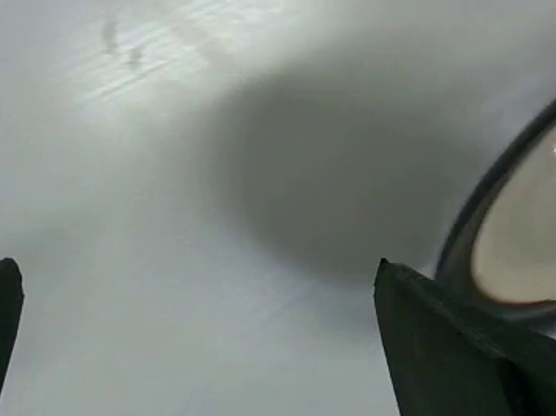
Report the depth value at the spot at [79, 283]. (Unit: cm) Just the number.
29.7
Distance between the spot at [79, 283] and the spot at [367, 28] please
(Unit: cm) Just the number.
21.1
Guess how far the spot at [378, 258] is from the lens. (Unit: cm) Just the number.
37.9
